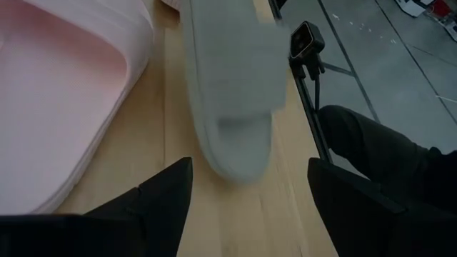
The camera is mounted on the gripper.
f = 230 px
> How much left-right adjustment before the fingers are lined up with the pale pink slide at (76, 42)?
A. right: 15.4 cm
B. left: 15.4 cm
B
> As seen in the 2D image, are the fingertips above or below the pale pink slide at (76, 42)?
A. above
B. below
B
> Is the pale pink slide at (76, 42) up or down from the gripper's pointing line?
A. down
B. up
B
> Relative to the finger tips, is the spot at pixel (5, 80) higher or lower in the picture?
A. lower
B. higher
B
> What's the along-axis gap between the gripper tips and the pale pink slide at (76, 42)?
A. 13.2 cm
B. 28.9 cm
A
